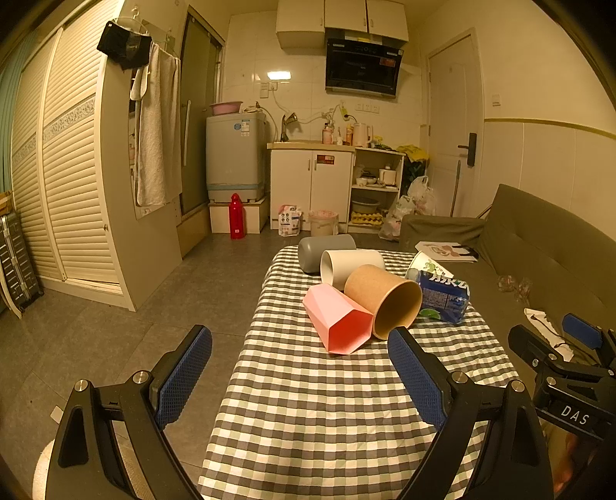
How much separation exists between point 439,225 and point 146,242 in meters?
1.64

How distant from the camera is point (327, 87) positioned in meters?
1.83

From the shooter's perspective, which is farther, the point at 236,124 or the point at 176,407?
the point at 236,124

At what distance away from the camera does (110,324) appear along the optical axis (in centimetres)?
90.7

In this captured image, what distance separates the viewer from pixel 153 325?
3.157 feet

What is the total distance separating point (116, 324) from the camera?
91.7 cm

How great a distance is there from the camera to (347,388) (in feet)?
0.76

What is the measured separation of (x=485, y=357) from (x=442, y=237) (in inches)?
42.90

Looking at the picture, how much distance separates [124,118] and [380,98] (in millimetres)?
2236

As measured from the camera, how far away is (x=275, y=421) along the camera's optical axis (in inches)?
7.57

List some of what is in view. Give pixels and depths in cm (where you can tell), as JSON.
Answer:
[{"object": "grey-and-white checked tablecloth", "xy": [327, 415], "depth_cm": 19.9}, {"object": "white cylindrical cup", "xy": [352, 265]}, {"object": "grey cup", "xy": [312, 254], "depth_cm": 43.4}, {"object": "pink faceted plastic cup", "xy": [337, 317], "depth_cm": 25.5}]

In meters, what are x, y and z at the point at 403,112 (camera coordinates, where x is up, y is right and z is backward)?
(1.560, 1.080, -1.902)

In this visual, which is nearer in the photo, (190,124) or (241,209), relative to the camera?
(190,124)

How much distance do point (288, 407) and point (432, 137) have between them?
2.45 m

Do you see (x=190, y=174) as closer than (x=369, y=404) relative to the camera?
No

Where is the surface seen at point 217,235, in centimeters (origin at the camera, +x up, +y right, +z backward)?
(25.3, -73.3, -203.7)

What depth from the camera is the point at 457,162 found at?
1447 mm

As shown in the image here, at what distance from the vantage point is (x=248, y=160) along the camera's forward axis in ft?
5.88
